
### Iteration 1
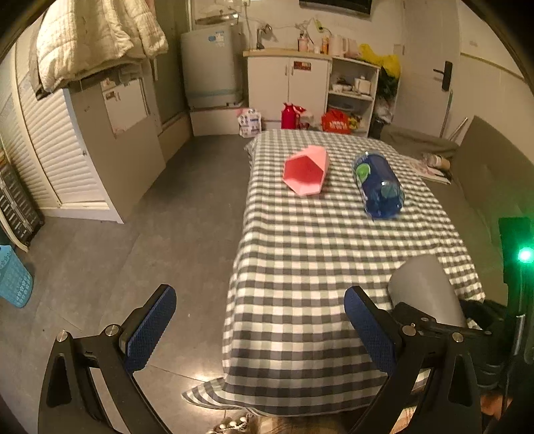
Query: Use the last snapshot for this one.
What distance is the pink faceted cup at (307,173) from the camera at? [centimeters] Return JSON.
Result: {"estimate_cm": 31.7}
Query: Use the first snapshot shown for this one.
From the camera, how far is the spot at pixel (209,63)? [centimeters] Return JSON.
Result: {"estimate_cm": 126.9}

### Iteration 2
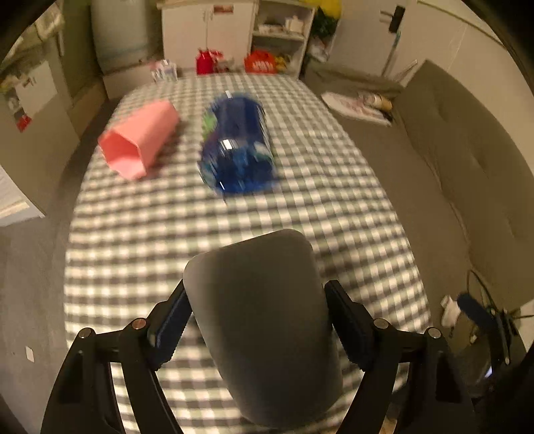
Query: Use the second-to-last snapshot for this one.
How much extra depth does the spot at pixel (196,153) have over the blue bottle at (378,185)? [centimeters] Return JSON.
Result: {"estimate_cm": 129.0}
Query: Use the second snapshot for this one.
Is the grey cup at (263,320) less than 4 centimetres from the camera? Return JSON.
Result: {"estimate": false}
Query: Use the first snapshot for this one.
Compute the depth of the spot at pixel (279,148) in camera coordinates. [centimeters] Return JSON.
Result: {"estimate_cm": 43.2}
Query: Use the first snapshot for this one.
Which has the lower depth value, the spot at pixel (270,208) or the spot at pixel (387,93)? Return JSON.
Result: {"estimate": "spot at pixel (270,208)"}
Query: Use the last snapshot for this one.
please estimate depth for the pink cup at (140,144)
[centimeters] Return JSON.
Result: {"estimate_cm": 16.4}
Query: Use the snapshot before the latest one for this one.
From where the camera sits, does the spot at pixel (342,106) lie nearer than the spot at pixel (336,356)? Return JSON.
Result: {"estimate": false}
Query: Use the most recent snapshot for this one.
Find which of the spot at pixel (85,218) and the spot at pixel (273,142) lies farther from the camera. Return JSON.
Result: {"estimate": "spot at pixel (273,142)"}
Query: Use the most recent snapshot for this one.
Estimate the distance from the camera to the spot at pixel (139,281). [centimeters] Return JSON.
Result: {"estimate_cm": 15.3}
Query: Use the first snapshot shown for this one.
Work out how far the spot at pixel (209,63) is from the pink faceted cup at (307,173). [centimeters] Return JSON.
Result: {"estimate_cm": 167.6}
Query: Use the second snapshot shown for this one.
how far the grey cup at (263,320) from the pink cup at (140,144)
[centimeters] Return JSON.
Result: {"estimate_cm": 18.9}
